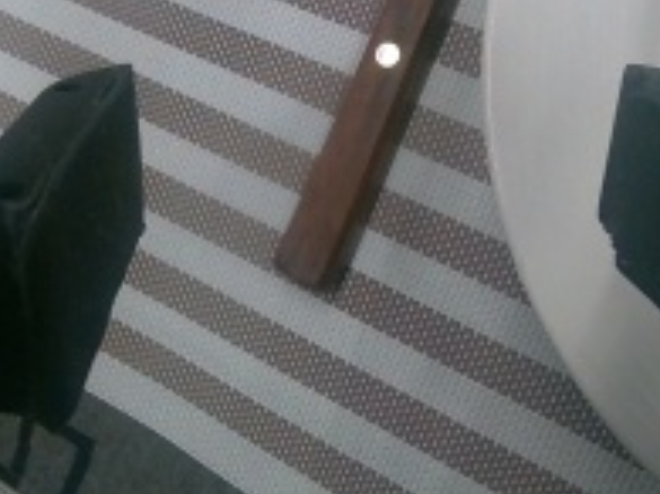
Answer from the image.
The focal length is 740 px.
pixel (238, 96) observed depth = 19.5 centimetres
distance from camera to pixel (52, 235) = 8.1 centimetres
sensor-to-pixel (418, 133) distance = 18.1 centimetres
camera range to pixel (441, 353) = 18.3 centimetres
lens-to-pixel (52, 1) distance = 21.2 centimetres
camera range to pixel (577, 289) = 14.0 centimetres
point-to-point distance pixel (577, 289)–pixel (418, 133) = 6.0 centimetres
